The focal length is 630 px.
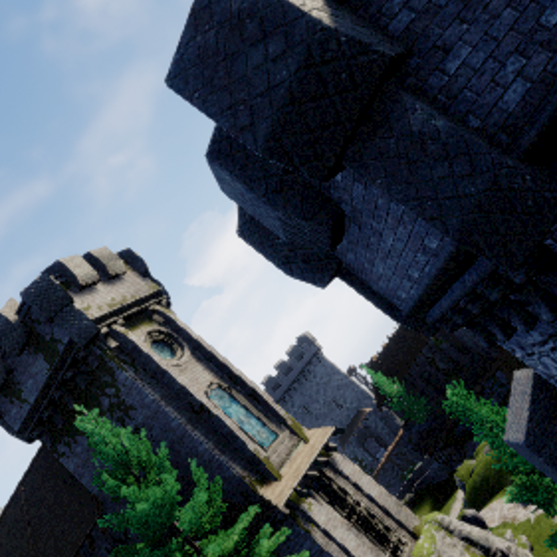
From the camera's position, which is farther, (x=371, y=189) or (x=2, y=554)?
(x=2, y=554)

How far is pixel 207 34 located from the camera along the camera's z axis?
17.7 ft

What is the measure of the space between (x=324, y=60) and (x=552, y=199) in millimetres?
2177

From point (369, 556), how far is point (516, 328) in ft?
71.5

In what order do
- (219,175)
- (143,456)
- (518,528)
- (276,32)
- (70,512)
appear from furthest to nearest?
(518,528) > (70,512) > (143,456) > (219,175) > (276,32)

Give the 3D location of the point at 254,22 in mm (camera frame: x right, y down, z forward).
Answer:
(-206, -2169, 5109)

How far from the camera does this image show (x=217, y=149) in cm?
775

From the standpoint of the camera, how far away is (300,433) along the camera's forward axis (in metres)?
31.8

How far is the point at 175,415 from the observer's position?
28.8m

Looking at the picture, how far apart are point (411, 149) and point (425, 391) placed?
65.9 m

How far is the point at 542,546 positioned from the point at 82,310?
78.7 feet

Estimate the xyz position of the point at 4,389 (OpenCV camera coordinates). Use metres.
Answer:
(-12.49, 4.80, 31.28)

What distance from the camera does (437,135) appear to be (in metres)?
5.11

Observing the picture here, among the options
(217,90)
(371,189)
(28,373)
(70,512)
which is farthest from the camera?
(70,512)

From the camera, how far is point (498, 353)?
2414 inches

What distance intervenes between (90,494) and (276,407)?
915 cm

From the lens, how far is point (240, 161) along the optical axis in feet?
25.2

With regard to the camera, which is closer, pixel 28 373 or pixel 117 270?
pixel 28 373

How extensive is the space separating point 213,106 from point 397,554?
93.1 feet

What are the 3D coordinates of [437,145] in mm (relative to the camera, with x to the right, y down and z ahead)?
(1331, -1118, 5145)

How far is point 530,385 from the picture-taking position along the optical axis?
37.7ft

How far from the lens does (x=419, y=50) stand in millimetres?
5313

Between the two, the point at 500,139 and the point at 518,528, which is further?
the point at 518,528
